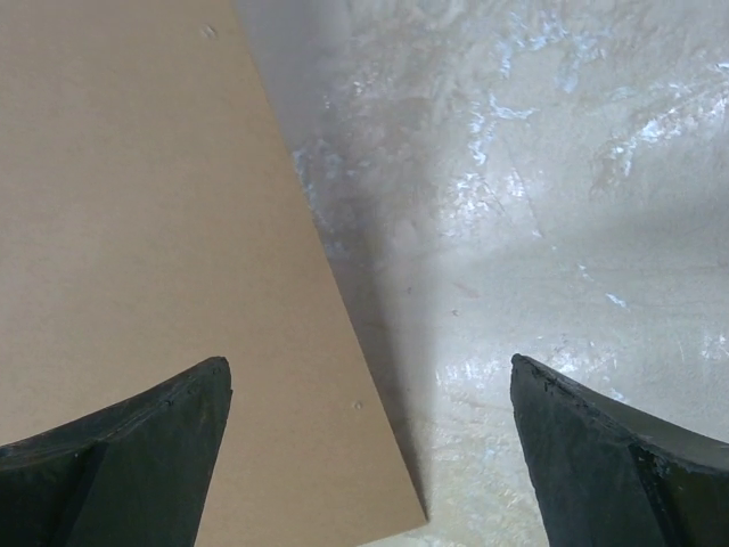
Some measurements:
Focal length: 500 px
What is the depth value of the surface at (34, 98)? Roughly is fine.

0.20 metres

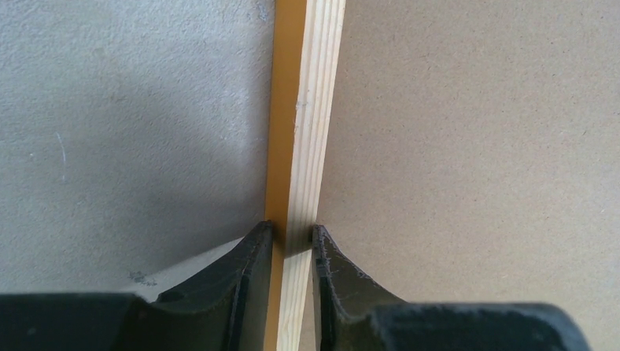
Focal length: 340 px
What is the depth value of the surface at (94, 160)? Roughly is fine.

0.10 metres

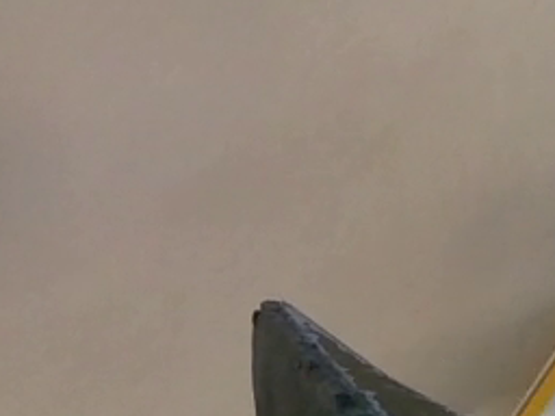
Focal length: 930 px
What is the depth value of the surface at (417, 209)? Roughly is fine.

0.31 metres

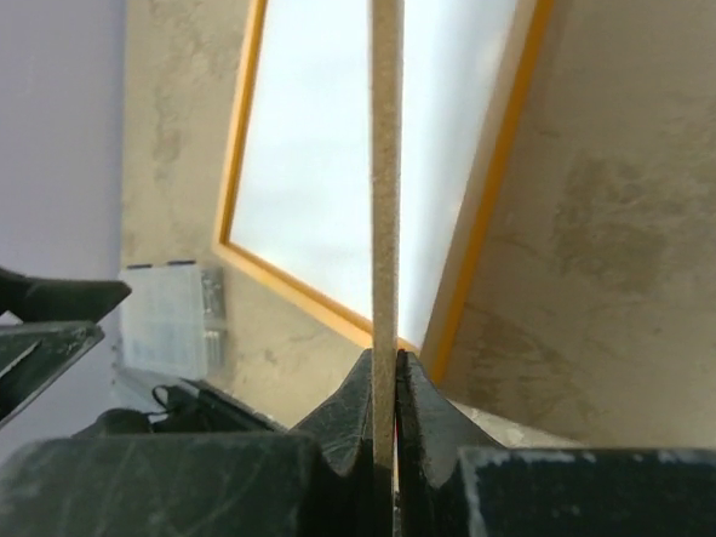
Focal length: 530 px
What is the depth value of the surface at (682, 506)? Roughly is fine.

0.03 metres

